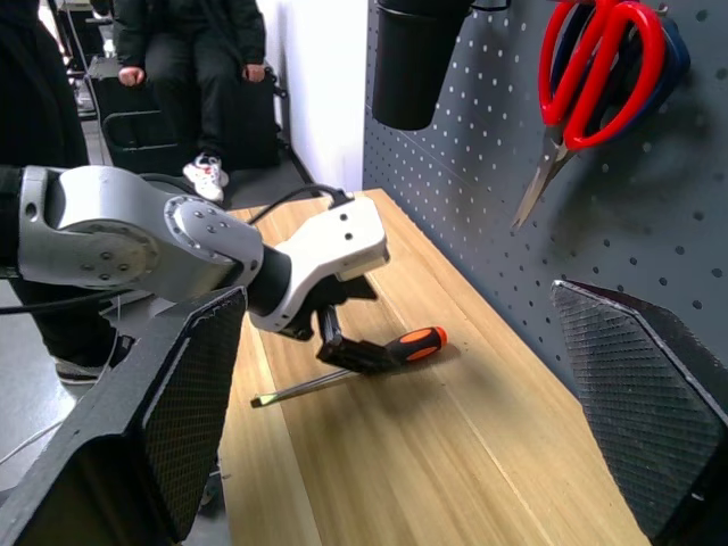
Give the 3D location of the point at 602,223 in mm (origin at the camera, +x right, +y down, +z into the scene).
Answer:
(184, -40, 336)

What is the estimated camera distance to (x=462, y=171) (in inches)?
20.08

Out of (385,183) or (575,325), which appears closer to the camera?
(575,325)

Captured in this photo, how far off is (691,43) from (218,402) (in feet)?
1.040

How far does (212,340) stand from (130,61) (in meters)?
1.884

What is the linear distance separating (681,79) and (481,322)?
0.897 feet

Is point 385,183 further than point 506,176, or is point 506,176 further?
point 385,183

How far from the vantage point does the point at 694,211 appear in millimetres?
268

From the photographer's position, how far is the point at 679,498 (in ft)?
0.209

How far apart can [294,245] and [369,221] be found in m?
0.062

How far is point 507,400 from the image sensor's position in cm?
38.8

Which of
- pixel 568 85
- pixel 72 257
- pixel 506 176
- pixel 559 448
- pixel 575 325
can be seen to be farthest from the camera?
pixel 506 176

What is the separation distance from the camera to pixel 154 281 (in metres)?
0.268

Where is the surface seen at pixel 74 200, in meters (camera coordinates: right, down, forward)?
(-0.149, -0.039, 0.228)

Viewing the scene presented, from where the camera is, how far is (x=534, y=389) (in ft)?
1.302

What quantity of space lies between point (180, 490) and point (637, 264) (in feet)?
1.104

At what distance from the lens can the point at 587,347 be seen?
0.089 m

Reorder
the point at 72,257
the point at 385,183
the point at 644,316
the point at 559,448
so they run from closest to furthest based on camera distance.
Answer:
the point at 644,316 → the point at 72,257 → the point at 559,448 → the point at 385,183

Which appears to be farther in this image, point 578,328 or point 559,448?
point 559,448

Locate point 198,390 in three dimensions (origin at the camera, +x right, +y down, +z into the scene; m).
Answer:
(-0.027, 0.019, 0.074)

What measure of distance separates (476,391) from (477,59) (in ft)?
1.051

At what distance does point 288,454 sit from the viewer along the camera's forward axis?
346 millimetres

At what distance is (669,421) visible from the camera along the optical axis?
0.065m
